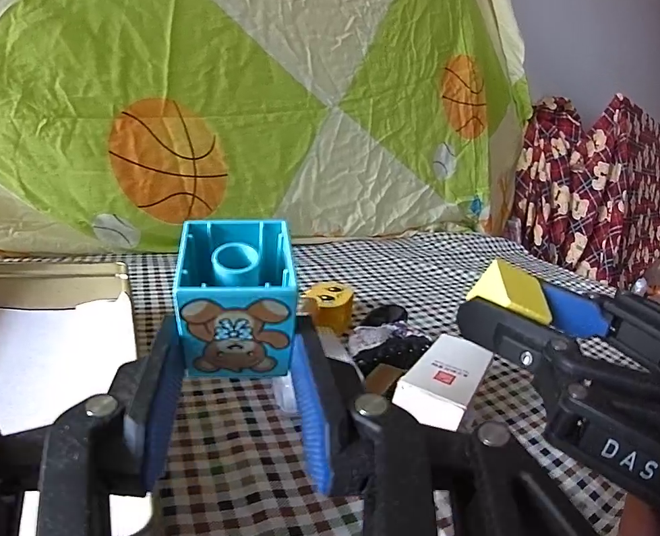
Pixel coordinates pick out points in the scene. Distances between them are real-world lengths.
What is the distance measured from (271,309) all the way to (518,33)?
34.79 inches

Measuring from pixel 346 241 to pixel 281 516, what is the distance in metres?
0.51

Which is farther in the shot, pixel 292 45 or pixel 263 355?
pixel 292 45

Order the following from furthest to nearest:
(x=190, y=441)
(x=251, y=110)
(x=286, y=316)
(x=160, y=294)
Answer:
(x=251, y=110), (x=160, y=294), (x=190, y=441), (x=286, y=316)

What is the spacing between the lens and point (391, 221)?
2.252 ft

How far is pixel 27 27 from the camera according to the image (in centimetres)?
31.4

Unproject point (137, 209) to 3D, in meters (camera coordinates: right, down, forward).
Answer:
(-0.235, -0.071, 0.462)

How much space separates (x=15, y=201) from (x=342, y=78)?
0.48m

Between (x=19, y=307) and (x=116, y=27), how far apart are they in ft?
1.12

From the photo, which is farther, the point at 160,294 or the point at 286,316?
the point at 160,294

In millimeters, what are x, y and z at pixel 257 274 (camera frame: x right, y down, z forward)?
(-20, 2, 111)

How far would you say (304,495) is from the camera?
0.19m

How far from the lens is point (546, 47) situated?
84.1cm

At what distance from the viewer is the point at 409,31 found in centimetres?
60.9

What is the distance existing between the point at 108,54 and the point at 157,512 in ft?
1.55

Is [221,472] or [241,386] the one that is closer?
[221,472]

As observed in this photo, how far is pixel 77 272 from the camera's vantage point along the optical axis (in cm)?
31.3

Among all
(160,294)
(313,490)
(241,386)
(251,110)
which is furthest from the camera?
(251,110)

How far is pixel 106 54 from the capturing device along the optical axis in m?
0.38

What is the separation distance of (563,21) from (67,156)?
122.6cm

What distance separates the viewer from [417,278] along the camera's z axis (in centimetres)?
53.7

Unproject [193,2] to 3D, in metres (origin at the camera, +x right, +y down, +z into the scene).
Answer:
(-0.156, -0.334, 0.417)

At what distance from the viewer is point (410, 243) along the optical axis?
67.4 cm
